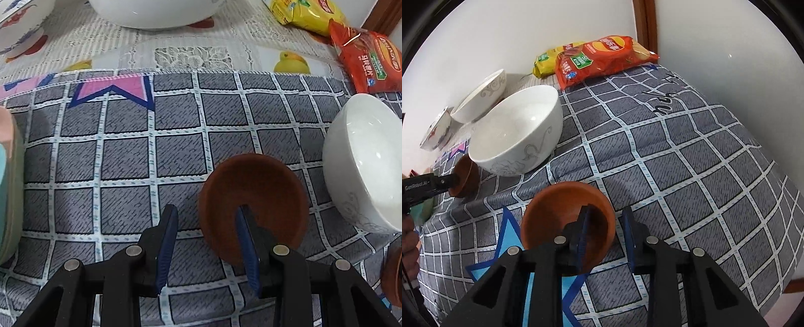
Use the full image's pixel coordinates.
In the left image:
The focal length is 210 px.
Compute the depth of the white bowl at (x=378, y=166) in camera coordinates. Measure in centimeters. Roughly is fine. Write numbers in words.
fifteen centimetres

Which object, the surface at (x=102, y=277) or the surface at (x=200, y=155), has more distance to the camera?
the surface at (x=200, y=155)

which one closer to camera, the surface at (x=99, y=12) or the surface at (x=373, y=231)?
the surface at (x=373, y=231)

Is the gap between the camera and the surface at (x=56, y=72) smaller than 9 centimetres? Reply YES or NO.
NO

